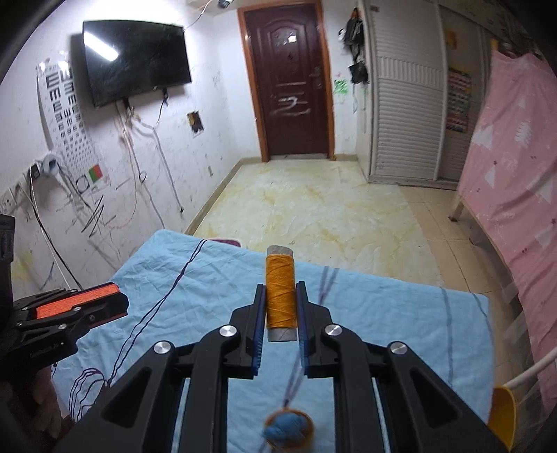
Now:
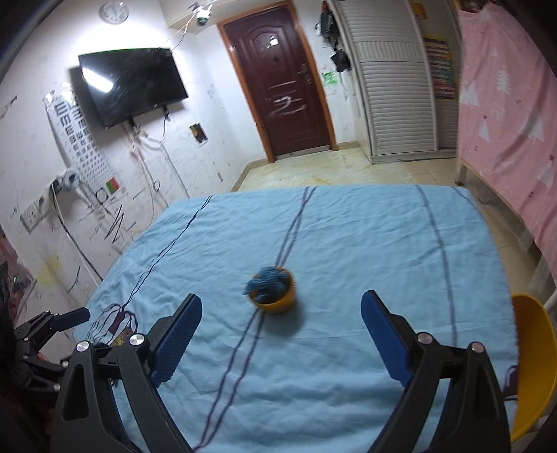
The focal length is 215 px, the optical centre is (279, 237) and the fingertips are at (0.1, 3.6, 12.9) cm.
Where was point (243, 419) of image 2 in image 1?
out of view
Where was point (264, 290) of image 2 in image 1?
[284, 440]
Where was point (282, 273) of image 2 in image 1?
[303, 423]
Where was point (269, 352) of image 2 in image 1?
out of view
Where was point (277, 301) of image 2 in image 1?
[295, 446]
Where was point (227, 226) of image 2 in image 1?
[225, 308]
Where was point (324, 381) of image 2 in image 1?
out of view
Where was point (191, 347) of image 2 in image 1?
out of view
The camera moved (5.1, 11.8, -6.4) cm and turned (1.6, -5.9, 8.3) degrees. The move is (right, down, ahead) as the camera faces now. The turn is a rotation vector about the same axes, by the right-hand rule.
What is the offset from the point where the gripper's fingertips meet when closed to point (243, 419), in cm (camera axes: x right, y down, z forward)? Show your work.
In image 1: out of view, so can't triangulate
Estimated depth ~ 11.0 cm
Right of the camera ~ -2.6 cm
Down from the camera ~ 13.0 cm
Offset = (right, down, depth) - fingertips = (-2.6, 13.0, 11.0) - (0.1, 3.6, 12.9) = (-2.7, 9.4, -1.9) cm
Would the fingertips close on that exact spot? no
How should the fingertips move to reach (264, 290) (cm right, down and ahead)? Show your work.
In image 1: (284, 440)
Lens distortion: too large to triangulate
Estimated depth ~ 17.2 cm
Right of the camera ~ -1.2 cm
Down from the camera ~ 4.4 cm
Offset = (right, down, depth) - fingertips = (-1.2, 4.4, 17.2) - (0.1, 3.6, 12.9) = (-1.3, 0.8, 4.3) cm
Would the fingertips close on that exact spot? no
